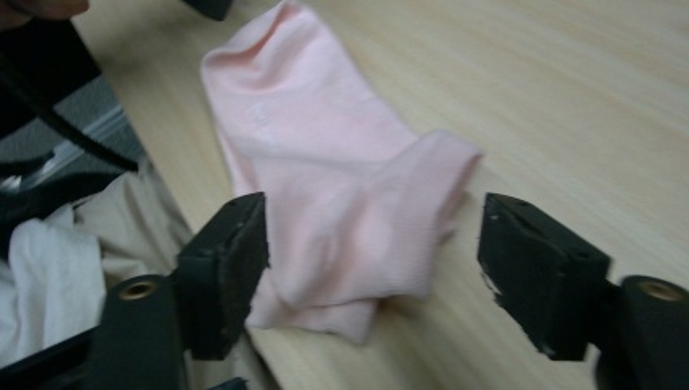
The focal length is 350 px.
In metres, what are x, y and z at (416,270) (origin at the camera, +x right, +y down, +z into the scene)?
(0.029, 0.030, 0.141)

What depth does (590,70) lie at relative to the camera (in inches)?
6.60

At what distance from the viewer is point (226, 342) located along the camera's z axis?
6.8cm

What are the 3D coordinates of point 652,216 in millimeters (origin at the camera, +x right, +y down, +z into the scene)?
(118, 9, 134)

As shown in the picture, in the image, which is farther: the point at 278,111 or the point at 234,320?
the point at 278,111

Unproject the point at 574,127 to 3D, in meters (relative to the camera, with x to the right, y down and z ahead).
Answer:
(0.103, -0.030, 0.156)

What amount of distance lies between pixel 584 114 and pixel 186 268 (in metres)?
0.174

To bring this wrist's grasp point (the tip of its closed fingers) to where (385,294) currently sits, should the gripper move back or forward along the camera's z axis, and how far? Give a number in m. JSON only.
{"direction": "forward", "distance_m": 0.028}

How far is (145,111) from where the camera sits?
0.225 metres

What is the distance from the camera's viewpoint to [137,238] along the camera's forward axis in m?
0.237

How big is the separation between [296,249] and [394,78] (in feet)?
0.347

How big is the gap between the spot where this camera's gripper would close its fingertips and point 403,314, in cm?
5.0

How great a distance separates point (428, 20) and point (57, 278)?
0.873 ft

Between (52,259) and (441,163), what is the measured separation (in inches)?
9.21

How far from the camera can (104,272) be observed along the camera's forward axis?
209mm

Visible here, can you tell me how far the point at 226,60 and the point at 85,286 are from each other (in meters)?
0.160

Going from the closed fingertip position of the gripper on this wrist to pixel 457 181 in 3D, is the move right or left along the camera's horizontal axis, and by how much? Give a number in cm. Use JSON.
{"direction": "right", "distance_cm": 3.8}

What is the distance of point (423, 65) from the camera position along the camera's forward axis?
7.55 inches

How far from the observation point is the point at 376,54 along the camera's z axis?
20.3 cm

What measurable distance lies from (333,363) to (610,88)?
0.172 metres

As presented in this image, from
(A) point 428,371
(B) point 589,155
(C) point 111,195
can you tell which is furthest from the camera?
(C) point 111,195

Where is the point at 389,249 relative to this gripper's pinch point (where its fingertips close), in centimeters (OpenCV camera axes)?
(1.0, 1.6, 3.5)

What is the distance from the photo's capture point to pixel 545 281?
7.0 centimetres

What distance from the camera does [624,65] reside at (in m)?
0.165

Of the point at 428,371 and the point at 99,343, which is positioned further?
the point at 428,371

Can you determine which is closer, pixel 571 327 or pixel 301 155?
pixel 571 327

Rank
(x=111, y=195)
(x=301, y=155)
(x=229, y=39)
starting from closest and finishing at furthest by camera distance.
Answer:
1. (x=301, y=155)
2. (x=229, y=39)
3. (x=111, y=195)
